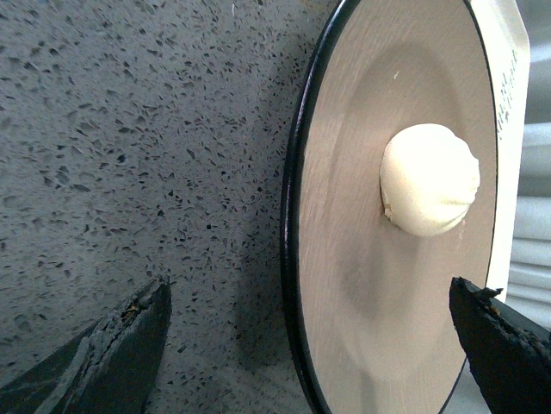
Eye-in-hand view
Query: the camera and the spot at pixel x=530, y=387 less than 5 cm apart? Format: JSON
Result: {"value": false}
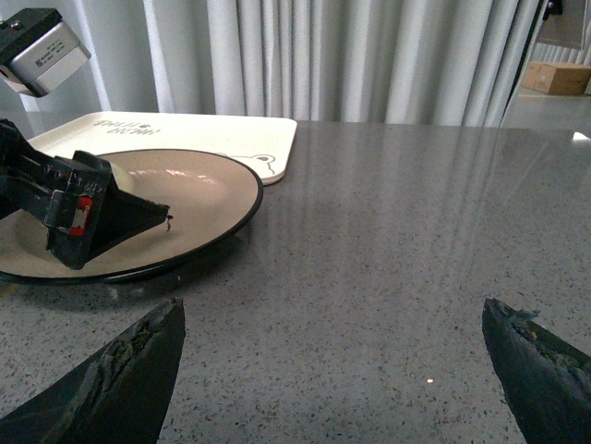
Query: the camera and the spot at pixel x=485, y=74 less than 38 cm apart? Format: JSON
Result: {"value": false}
